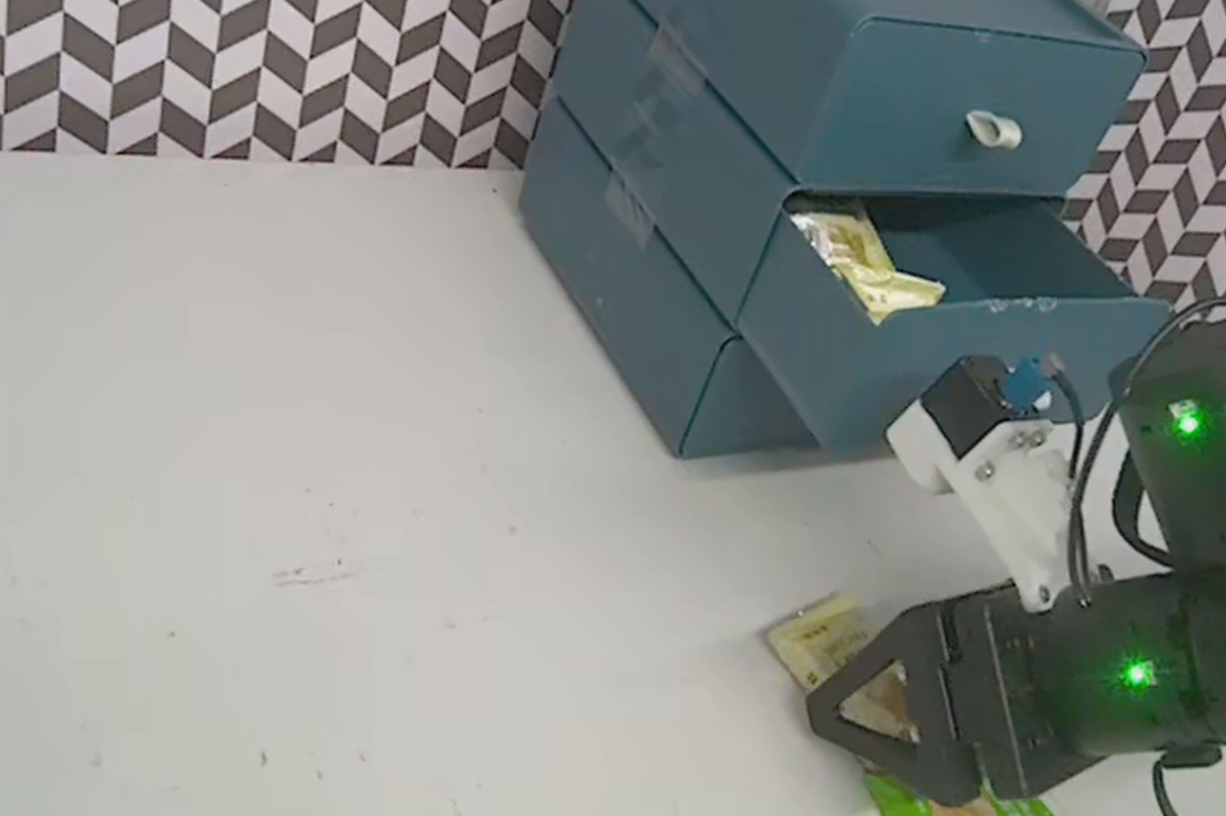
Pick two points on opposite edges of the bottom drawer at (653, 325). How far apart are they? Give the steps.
Real size ≈ 20.3 cm
Edge pixels: (527, 159), (747, 449)
Size in pixels = √((747 - 527)² + (449 - 159)²) = 364 px
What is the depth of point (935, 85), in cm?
55.7
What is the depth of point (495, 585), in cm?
53.1
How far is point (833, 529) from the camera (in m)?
0.637
